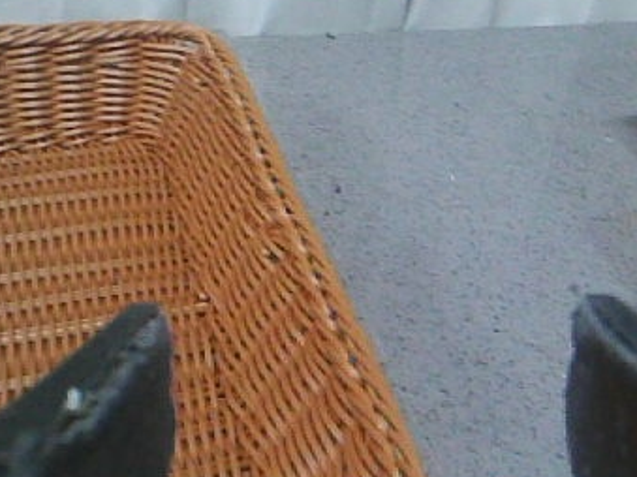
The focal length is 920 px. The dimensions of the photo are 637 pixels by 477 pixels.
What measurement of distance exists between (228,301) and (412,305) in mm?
100

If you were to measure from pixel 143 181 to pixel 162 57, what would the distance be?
0.069 metres

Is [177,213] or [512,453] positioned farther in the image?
[177,213]

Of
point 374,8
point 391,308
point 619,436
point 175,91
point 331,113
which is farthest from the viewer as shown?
point 374,8

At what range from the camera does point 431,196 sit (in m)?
0.518

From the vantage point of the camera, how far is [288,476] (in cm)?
32.8

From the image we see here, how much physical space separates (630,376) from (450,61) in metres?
0.577

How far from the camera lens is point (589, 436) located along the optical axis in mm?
107

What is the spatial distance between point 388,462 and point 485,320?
0.170 metres

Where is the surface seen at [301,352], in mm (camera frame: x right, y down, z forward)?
(-6, 41, 343)

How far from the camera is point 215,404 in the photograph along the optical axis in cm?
36.4

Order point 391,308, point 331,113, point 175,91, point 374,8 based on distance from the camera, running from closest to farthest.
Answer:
point 391,308
point 175,91
point 331,113
point 374,8

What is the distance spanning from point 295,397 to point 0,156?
8.81 inches

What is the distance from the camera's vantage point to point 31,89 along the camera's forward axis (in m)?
0.473

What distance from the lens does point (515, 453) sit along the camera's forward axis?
385mm

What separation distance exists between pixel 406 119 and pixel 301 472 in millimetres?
306

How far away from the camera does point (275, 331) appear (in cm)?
35.9

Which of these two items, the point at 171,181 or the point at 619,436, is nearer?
the point at 619,436

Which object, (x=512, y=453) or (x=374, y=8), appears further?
(x=374, y=8)

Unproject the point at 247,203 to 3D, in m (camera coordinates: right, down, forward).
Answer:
(-0.030, -0.015, 0.399)

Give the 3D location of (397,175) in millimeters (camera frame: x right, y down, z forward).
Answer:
(45, -36, 531)

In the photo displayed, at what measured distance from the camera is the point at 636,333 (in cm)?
9.9

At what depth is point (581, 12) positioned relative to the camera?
72.2cm
